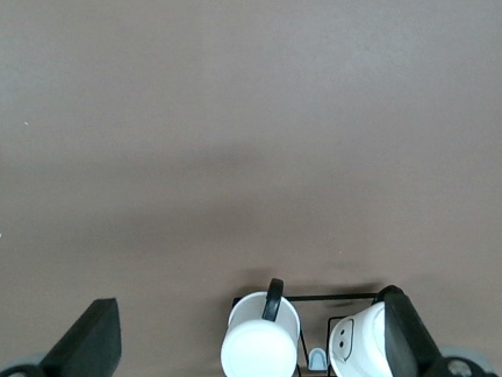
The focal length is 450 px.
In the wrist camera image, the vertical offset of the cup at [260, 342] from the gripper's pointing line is 0.205 m down.
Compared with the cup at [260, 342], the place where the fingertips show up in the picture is higher.
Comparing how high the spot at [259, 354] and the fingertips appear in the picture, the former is lower.
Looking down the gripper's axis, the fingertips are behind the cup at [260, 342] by 0.317 m.
